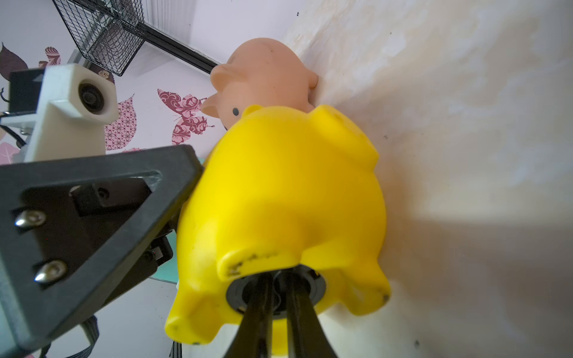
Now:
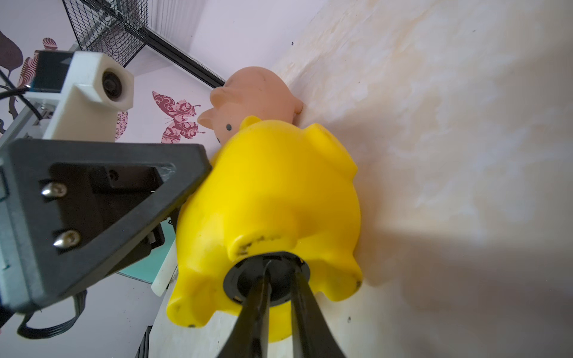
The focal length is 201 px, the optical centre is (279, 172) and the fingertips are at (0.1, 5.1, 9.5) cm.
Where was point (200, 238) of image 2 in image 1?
[194, 251]
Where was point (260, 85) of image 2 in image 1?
[267, 58]
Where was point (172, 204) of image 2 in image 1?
[163, 216]
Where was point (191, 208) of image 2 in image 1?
[185, 217]
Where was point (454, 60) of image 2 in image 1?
out of view
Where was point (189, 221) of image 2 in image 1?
[183, 233]
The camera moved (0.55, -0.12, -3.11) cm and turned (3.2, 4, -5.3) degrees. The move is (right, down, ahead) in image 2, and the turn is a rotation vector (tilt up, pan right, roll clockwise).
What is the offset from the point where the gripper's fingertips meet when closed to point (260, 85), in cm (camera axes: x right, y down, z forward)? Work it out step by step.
Same point in image 1: (267, 58)
Lens distortion: small
Corrected for the turn = (267, 58) rotated by (-3.2, -4, 5.3) degrees = (263, 71)
Shift in y = 71 - 85 = -14 px
Pixels from centre = 71 - 172 = -101 px
Depth = (focal length × move down - pixels from centre × move ahead) / shift = (201 × (-0.12) - (-101) × (-3.11)) / (-14) = (-24.12 - 314.11) / (-14) = -338.23 / (-14) = 24.2 cm
Right of the camera ≈ -2.3 cm
Down from the camera ≈ -9.7 cm
From the fingertips = (right, down, depth) - fingertips = (-2.3, -9.7, 24.2) - (0.1, 5.1, 9.5) = (-2.4, -14.8, 14.7) cm
Would the fingertips close on that exact spot? no
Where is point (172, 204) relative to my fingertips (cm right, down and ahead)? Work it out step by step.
Same point in image 1: (163, 216)
Lens distortion: small
Corrected for the turn = (163, 216) rotated by (-3.2, -4, 5.3) degrees = (137, 218)
Shift in x = 137 - 172 = -35 px
Pixels from centre = 137 - 279 = -142 px
Depth = (focal length × move right - pixels from centre × move ahead) / shift = (201 × 0.55 - (-142) × (-3.11)) / (-35) = (110.55 - 441.62) / (-35) = -331.07 / (-35) = 9.5 cm
Right of the camera = (x - centre x) × depth / focal length = (172 - 279) × 9.5 / 201 = -5.1 cm
Down from the camera = (y - centre y) × depth / focal length = (204 - 172) × 9.5 / 201 = 1.5 cm
From the fingertips = (right, down, depth) - fingertips = (-5.1, 1.5, 9.5) - (0.1, 5.1, 9.5) = (-5.2, -3.6, 0.0) cm
Would the fingertips close on that exact spot? no
